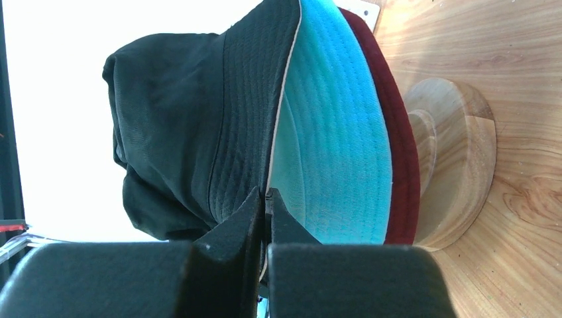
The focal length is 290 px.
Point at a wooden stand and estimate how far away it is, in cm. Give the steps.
Location: (449, 112)
Endpoints: (447, 80), (458, 237)
Size in the image = sqrt((458 - 447)**2 + (237 - 80)**2) = 157 px
True size ~ 12.0 cm
Depth = focal length * true size / size in the image = 290 * 12.0 / 157 = 22.2 cm
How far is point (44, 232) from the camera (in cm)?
100.4
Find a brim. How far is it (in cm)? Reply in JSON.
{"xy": [404, 203], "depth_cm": 15.8}
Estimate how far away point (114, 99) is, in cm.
18.0
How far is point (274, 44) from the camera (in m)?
0.154
